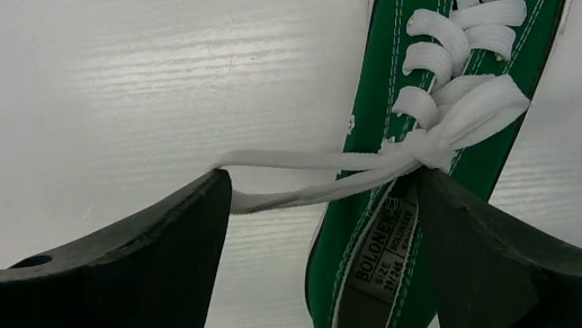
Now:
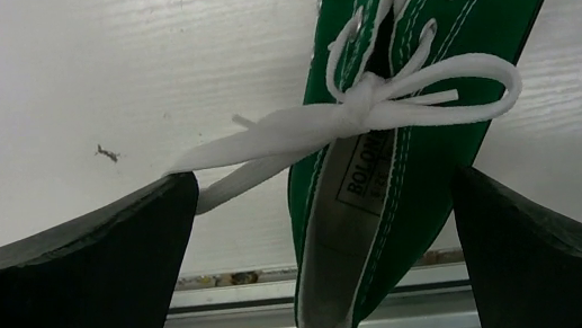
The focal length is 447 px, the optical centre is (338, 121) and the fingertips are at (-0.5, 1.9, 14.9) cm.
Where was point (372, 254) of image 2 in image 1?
out of view
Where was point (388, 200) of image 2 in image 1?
[401, 286]
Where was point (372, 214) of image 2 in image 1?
[377, 300]
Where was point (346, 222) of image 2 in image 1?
[352, 307]
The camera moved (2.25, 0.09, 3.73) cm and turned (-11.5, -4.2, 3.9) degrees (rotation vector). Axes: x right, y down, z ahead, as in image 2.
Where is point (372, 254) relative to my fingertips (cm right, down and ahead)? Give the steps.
In image 1: out of view, so can't triangulate
Depth by eye ≈ 14.4 cm
Right of the camera = (x − centre x) × depth / focal length = (372 − 338) × 14.4 / 447 = 1.1 cm
Down from the camera = (y − centre y) × depth / focal length = (254 − 121) × 14.4 / 447 = 4.3 cm
Offset = (right, down, depth) − fingertips = (1.1, 4.3, 14.4) − (-0.5, 1.9, 14.9) = (1.6, 2.4, -0.5) cm
Between the fingers? maybe
